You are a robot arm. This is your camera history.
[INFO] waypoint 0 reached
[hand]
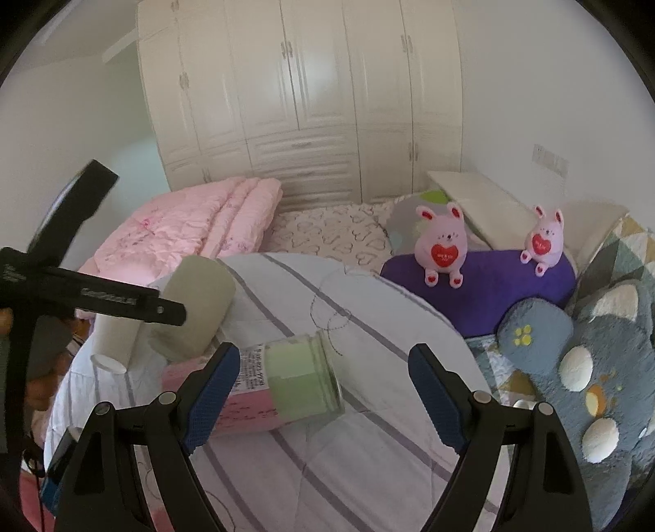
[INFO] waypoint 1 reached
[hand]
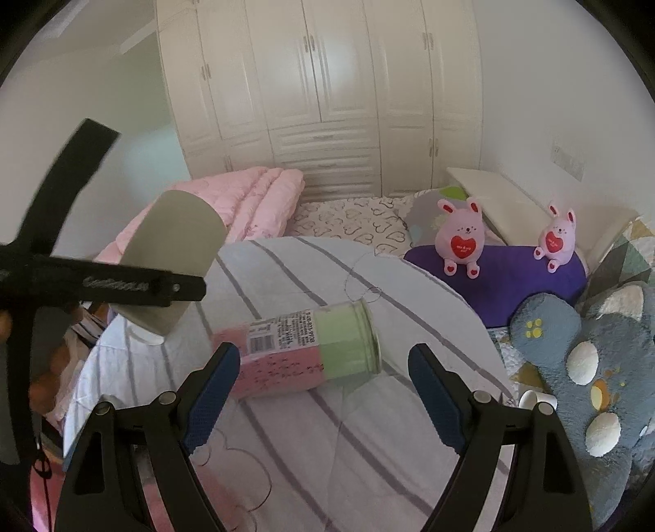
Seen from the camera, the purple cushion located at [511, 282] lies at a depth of 48.1 centimetres.
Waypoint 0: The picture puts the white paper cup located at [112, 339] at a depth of 20.9 centimetres.
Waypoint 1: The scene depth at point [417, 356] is 10.4 centimetres.
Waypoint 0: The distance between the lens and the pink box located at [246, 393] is 14.7 centimetres.
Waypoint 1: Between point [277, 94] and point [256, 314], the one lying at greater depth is point [277, 94].
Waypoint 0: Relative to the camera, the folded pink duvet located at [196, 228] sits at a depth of 90.4 centimetres.
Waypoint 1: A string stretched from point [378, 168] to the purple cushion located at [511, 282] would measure 149.4 centimetres.
